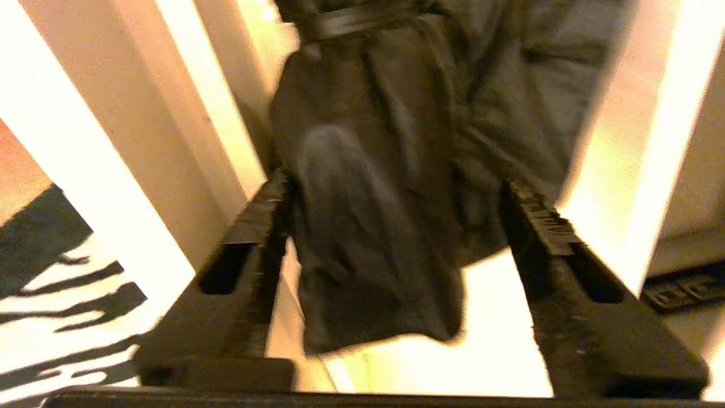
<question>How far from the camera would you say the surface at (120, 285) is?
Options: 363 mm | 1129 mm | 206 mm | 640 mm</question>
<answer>640 mm</answer>
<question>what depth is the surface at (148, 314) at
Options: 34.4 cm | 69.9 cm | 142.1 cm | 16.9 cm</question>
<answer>69.9 cm</answer>
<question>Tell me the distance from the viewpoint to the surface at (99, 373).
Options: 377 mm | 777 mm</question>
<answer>777 mm</answer>
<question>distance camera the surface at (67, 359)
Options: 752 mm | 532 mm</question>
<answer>752 mm</answer>
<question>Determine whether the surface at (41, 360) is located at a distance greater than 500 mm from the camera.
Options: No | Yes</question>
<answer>Yes</answer>
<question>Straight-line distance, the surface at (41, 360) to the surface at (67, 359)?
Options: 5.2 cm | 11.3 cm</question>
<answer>5.2 cm</answer>
